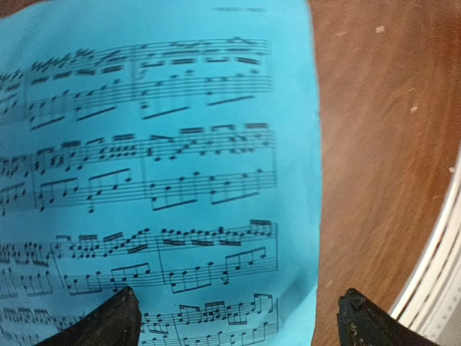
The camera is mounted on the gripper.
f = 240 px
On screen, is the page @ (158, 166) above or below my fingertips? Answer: Above.
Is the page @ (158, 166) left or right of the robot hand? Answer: Left.
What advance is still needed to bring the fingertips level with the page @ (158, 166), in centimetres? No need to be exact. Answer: 2 cm.
